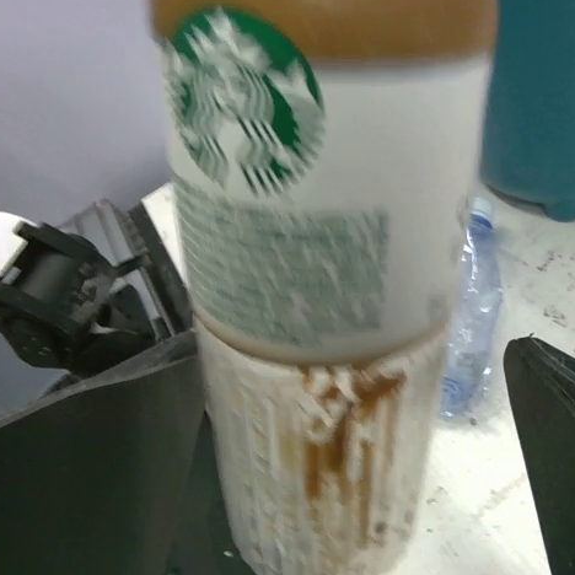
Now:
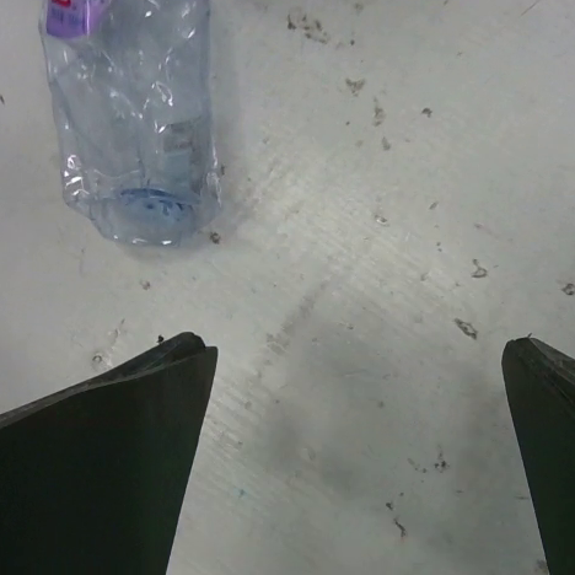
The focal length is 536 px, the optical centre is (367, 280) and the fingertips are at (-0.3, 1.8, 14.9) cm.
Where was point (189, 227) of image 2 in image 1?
[460, 410]
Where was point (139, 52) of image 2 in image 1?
[457, 313]
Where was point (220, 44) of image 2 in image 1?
[502, 318]
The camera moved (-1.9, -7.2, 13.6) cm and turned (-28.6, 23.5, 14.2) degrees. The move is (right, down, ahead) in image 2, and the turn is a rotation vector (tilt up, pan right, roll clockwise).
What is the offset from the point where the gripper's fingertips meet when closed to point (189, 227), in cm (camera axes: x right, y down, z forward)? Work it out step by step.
Match in image 1: (460, 410)
Lens distortion: small
With the camera's turn undone = (460, 410) rotated by (28.6, -23.5, -14.2) degrees = (229, 137)
Shift in y = 137 - 227 = -90 px
Pixels from centre = 137 - 280 = -143 px
Depth = (focal length * move down - pixels from centre * move ahead) / shift = (536 * (-7.2) - (-143) * 13.6) / (-90) = (-3859.2 - (-1944.8)) / (-90) = -1914.4 / (-90) = 21.3 cm
Right of the camera = (x - centre x) * depth / focal length = (189 - 367) * 21.3 / 536 = -7.1 cm
Down from the camera = (y - centre y) * depth / focal length = (227 - 280) * 21.3 / 536 = -2.1 cm
From the fingertips = (right, down, depth) - fingertips = (-7.1, -2.1, 21.3) - (-0.3, 1.8, 14.9) = (-6.8, -3.9, 6.4) cm
Is that point where the fingertips would close? no
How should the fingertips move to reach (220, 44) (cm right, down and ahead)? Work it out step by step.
Match in image 1: (502, 318)
Lens distortion: small
With the camera's turn undone = (502, 318) rotated by (28.6, -23.5, -14.2) degrees = (247, 26)
Shift in x = 247 - 220 = 27 px
Pixels from centre = 247 - 367 = -120 px
Depth = (focal length * move right - pixels from centre * move ahead) / shift = (536 * (-1.9) - (-120) * 13.6) / 27 = (-1018.4 - (-1632)) / 27 = 613.6 / 27 = 22.7 cm
Right of the camera = (x - centre x) * depth / focal length = (220 - 367) * 22.7 / 536 = -6.2 cm
Down from the camera = (y - centre y) * depth / focal length = (44 - 280) * 22.7 / 536 = -10.0 cm
From the fingertips = (right, down, depth) - fingertips = (-6.2, -10.0, 22.7) - (-0.3, 1.8, 14.9) = (-5.9, -11.8, 7.8) cm
Is that point where the fingertips would close? no
